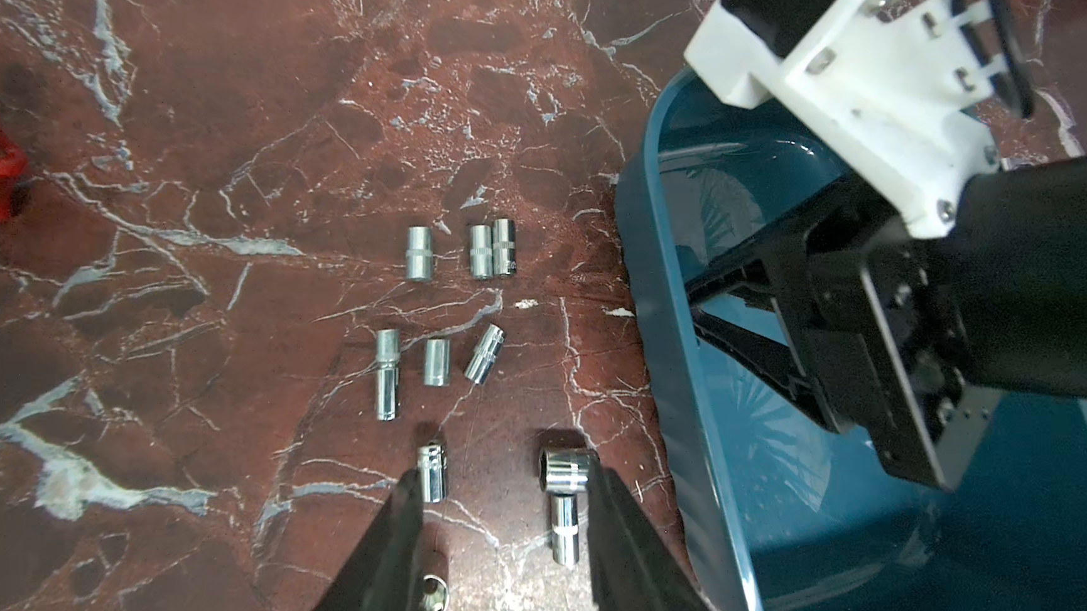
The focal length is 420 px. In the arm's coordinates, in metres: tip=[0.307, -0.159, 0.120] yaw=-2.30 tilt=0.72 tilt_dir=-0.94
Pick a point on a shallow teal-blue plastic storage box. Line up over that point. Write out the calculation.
Shallow teal-blue plastic storage box: pixel (820, 540)
Going straight down, the gripper lands at: (467, 419)
Offset right in the picture ≈ 0.171 m
Offset up in the picture ≈ -0.055 m
Picture right, in the arm's axes = (cos(yaw), sin(yaw)) = (cos(-2.30), sin(-2.30)) = (-0.666, -0.746)
Picture up, in the arm's axes = (-sin(yaw), cos(yaw)) = (0.746, -0.666)
Move = offset right * picture right + offset up * picture up = 0.171 * (-0.666, -0.746) + (-0.055) * (0.746, -0.666) = (-0.155, -0.091) m
Target = tip + move = (0.307, -0.159) + (-0.155, -0.091) = (0.152, -0.250) m
Distance to move = sqrt((-0.155)^2 + (-0.091)^2) = 0.180 m
Lined up to begin with (within 0.02 m)? 0.180 >= 0.02, so no
